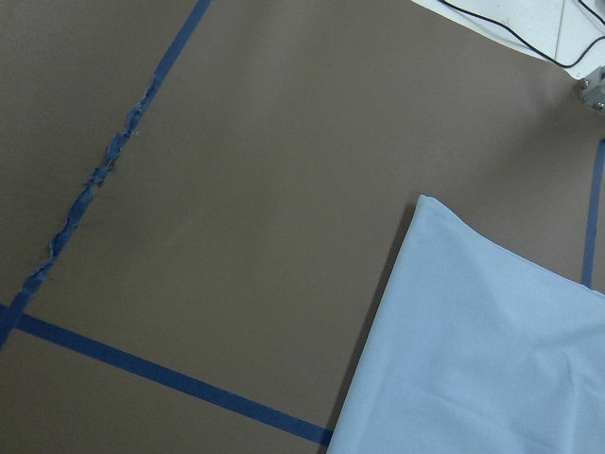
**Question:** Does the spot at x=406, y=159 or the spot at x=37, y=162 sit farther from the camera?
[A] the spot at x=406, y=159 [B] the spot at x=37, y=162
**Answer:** A

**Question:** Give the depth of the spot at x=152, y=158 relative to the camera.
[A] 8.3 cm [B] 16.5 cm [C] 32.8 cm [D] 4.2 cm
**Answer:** C

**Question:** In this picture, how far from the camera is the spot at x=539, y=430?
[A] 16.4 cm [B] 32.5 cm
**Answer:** B

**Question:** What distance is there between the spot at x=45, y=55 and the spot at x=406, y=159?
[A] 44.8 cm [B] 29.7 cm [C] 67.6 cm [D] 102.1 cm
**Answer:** B

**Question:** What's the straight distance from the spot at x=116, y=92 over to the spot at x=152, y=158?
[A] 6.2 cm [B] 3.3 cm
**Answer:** A

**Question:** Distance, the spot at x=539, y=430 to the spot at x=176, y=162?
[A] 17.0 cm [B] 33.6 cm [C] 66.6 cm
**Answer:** B

